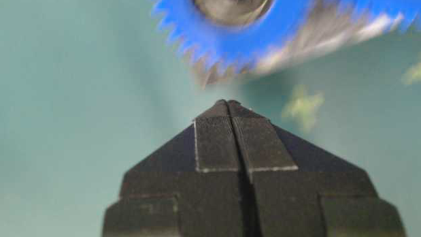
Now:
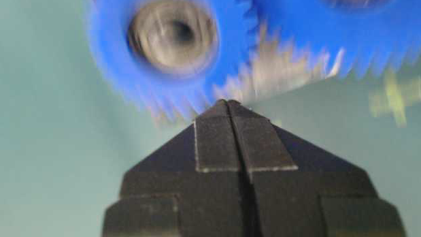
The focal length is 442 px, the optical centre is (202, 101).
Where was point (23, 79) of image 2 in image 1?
[74, 70]
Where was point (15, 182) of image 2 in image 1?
[63, 169]
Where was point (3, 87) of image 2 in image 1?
[56, 78]
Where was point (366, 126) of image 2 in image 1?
[398, 112]
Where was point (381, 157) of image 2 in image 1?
[413, 143]
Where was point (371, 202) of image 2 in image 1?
on the gripper
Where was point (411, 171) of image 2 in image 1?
out of view
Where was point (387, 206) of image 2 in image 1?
on the gripper
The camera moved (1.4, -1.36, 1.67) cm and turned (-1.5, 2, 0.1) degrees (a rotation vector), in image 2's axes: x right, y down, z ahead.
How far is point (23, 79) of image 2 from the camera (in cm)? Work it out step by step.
Match in image 1: (74, 70)
Lens distortion: small
With the camera's turn undone = (74, 70) rotated by (1.5, -2, -0.1) degrees = (57, 58)
Parallax in x = 57 - 23 = 34 px
Pixels from centre = 57 - 202 = -145 px
Depth = (focal length * move right - pixels from centre * move ahead) / parallax = (442 * 1.4 - (-145) * 1.67) / 34 = (618.8 - (-242.15)) / 34 = 860.95 / 34 = 25.3 cm
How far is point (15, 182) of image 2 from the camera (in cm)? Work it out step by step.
Match in image 1: (63, 169)
Lens distortion: small
With the camera's turn undone = (63, 169) rotated by (1.5, -2, -0.1) degrees = (47, 158)
Parallax in x = 47 - 15 = 32 px
Pixels from centre = 47 - 202 = -155 px
Depth = (focal length * move right - pixels from centre * move ahead) / parallax = (442 * 1.4 - (-155) * 1.67) / 32 = (618.8 - (-258.85)) / 32 = 877.65 / 32 = 27.4 cm
